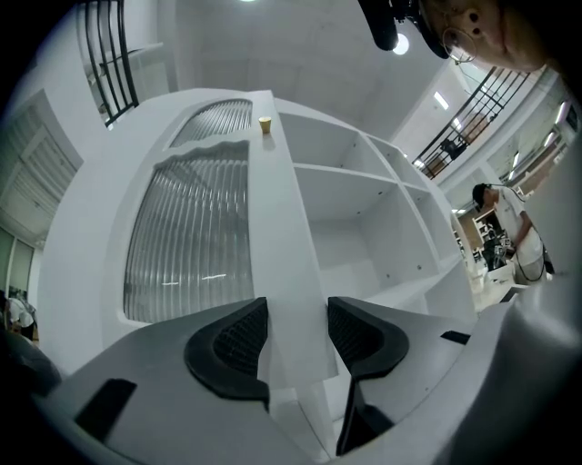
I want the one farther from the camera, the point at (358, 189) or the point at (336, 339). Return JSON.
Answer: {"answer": "point at (358, 189)"}
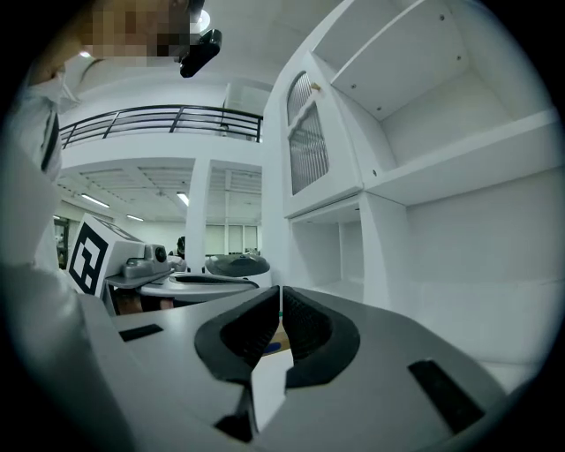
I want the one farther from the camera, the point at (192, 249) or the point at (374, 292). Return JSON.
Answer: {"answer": "point at (192, 249)"}
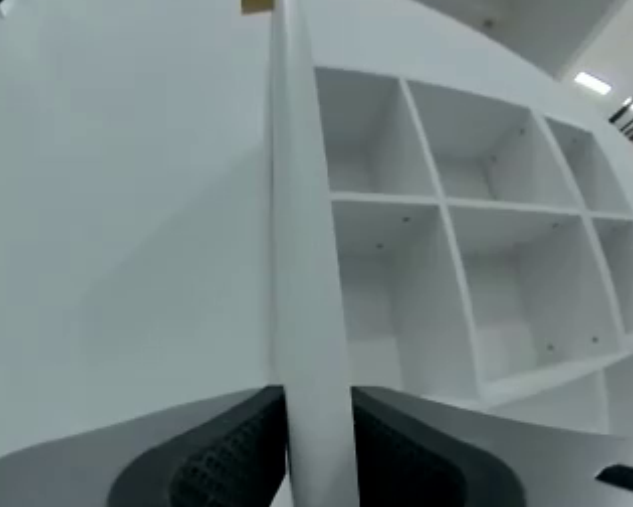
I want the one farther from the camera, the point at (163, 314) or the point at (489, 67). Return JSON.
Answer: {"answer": "point at (489, 67)"}
